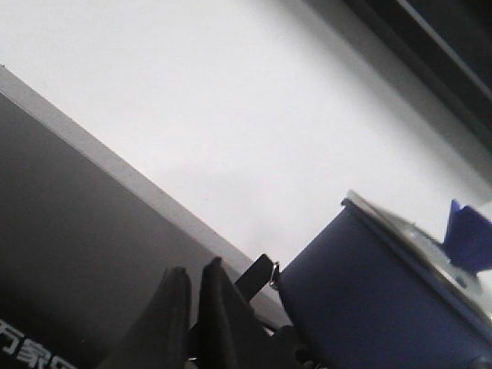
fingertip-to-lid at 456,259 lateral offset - Right: 180 mm.
